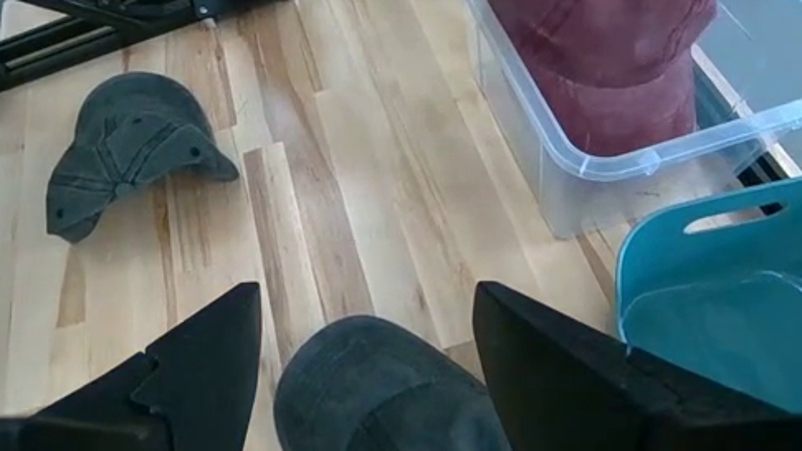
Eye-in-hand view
### Quick one: in the image, is the maroon hat seen at <604, 4> right of the teal bin seen at <730, 289> or left of it?
left

### As seen in the picture, which way should the gripper move horizontally to close the gap between itself and the dark cap seen at <141, 134>?
left

### Which way, up or down in the image, would the maroon hat seen at <604, 4> have to slide to end up at the dark cap seen at <141, 134>?
down

### After the gripper moves 200 mm in its pointing direction, are the fingertips beyond the point level with the maroon hat seen at <604, 4>? True or false?
False.

